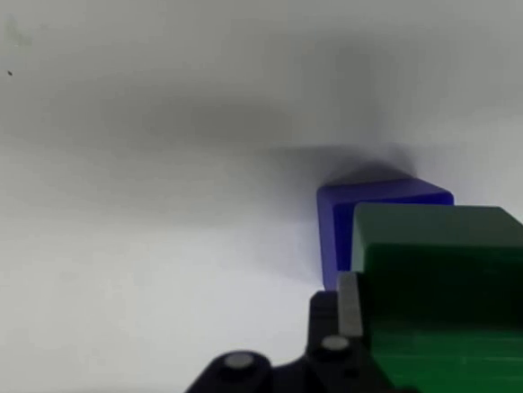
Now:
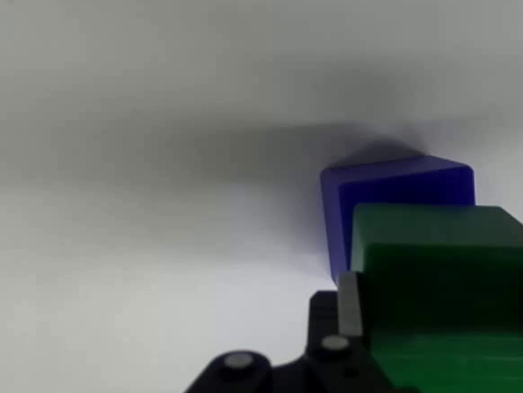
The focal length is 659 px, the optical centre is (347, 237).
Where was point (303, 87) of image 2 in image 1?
[302, 112]
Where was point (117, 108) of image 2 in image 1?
[133, 125]
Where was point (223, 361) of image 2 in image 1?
on the gripper
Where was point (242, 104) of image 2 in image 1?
[246, 125]
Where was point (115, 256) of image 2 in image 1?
[126, 259]
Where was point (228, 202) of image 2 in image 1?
[231, 214]
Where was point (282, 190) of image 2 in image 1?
[280, 204]
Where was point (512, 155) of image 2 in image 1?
[491, 178]
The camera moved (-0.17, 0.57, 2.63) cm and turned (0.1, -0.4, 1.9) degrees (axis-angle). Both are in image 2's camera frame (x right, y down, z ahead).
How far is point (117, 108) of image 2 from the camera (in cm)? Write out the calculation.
Match in image 1: (133, 125)
Lens distortion: small
With the camera's turn undone = (133, 125) rotated by (-0.1, 0.4, -1.9) degrees = (135, 133)
Shift in y = 133 - 108 = 25 px
Pixels from centre = 133 - 237 = -104 px
Depth = (focal length * move down - pixels from centre * move ahead) / shift = (659 * 0.57 - (-104) * 2.63) / 25 = (375.63 - (-273.52)) / 25 = 649.15 / 25 = 26.0 cm
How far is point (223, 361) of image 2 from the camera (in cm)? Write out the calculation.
Match in image 1: it moves with the camera, so can't triangulate
Estimated depth ≈ 11.7 cm
